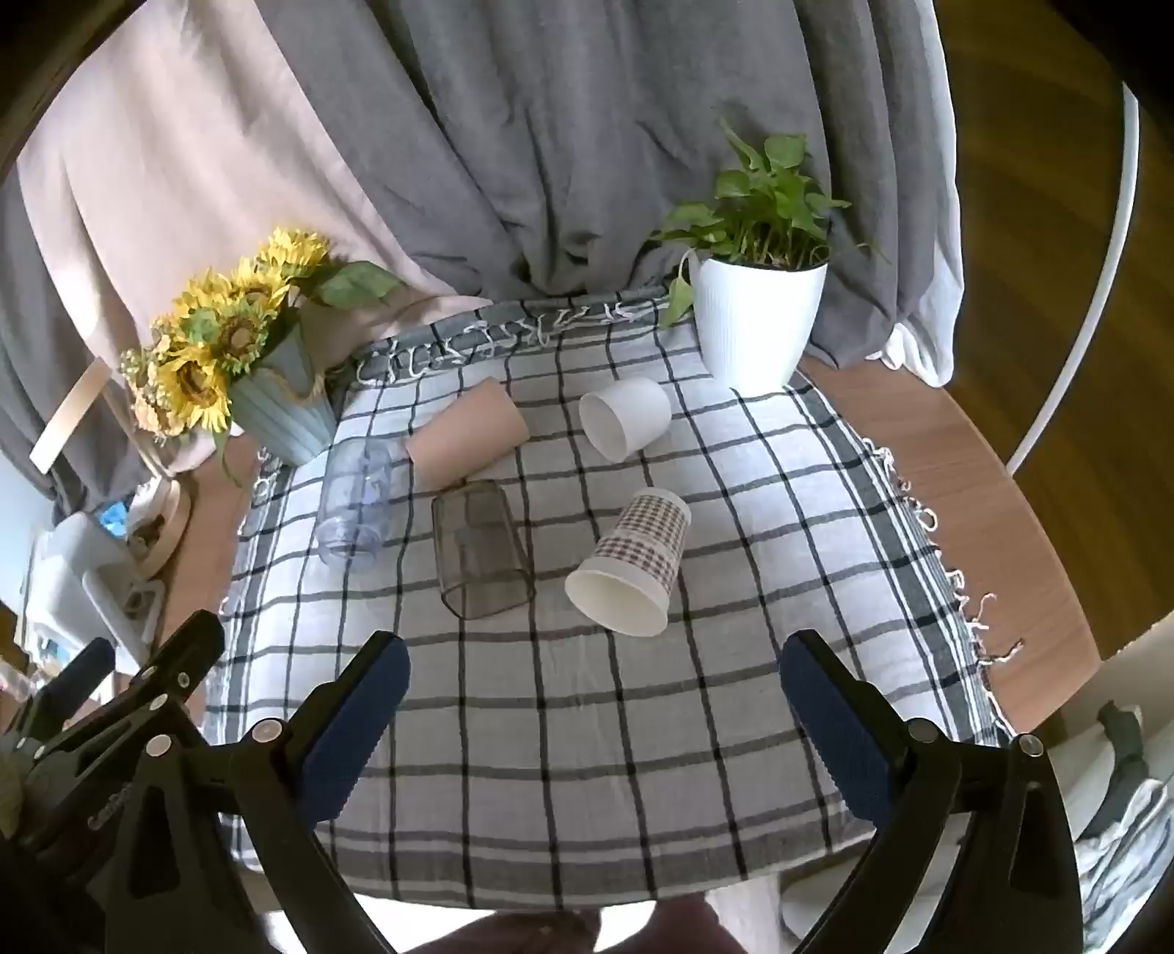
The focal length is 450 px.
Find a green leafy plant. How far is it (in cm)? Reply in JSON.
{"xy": [756, 323], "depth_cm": 38.6}
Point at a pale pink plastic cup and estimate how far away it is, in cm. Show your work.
Location: (470, 434)
Edges: (444, 409), (481, 469)
Apparent size = √((481 - 444)² + (469 - 409)²) = 70 px
Actual size ≈ 6.7 cm
Depth = focal length × actual size / apparent size = 450 × 6.7 / 70 = 43.1 cm
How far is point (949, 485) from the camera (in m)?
0.362
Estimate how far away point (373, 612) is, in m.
0.358
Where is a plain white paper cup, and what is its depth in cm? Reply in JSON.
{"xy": [624, 419], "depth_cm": 37.9}
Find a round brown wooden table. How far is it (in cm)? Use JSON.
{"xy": [954, 470], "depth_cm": 37.2}
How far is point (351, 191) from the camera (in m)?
0.414
